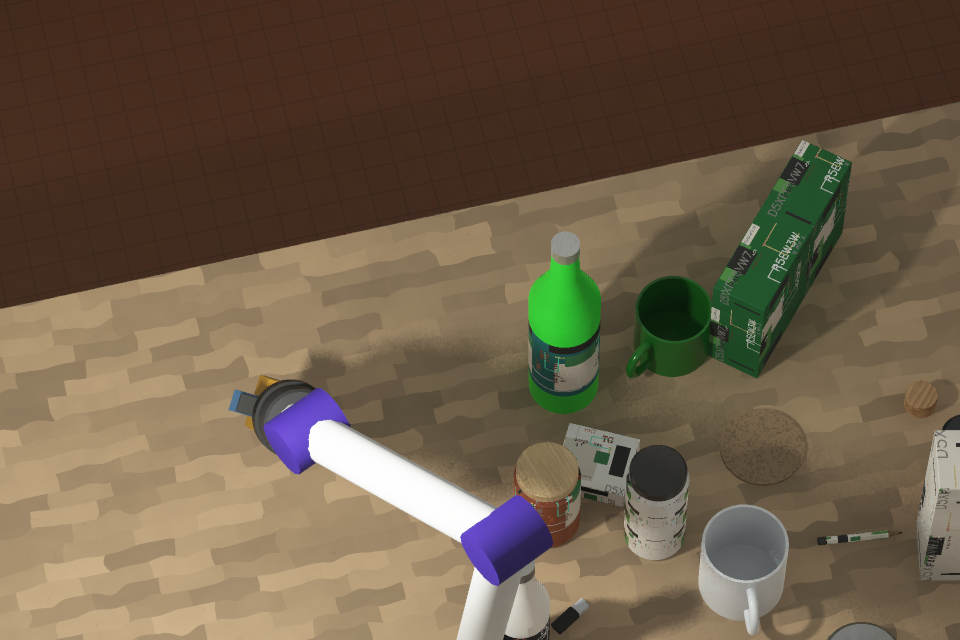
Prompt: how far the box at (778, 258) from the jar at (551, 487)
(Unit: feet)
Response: 1.2 feet

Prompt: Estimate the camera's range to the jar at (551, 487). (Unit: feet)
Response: 13.0 feet

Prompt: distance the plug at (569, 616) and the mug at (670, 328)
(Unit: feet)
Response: 1.2 feet

